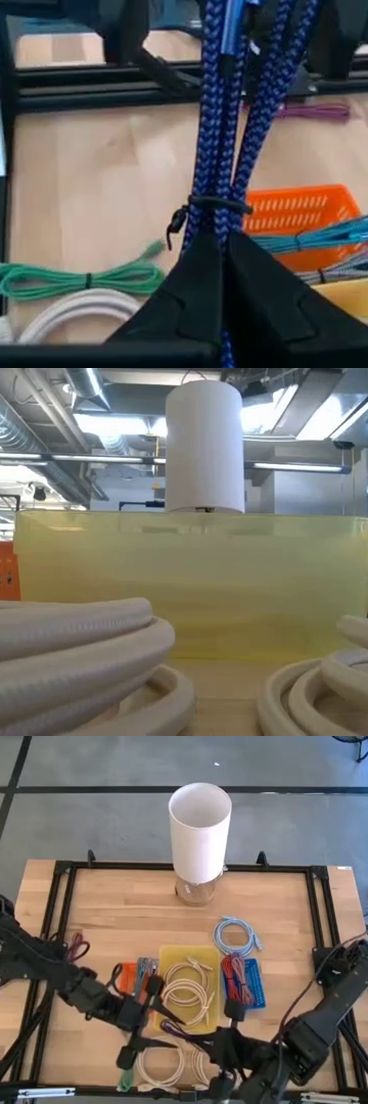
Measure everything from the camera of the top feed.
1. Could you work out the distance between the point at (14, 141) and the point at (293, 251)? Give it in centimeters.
35.2 cm
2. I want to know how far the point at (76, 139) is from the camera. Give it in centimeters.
55.7 cm
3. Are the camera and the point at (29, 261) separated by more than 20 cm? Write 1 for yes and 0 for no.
1
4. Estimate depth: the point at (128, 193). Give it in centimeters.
50.7 cm
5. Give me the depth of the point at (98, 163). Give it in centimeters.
53.4 cm
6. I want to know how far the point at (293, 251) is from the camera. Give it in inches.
16.7 in
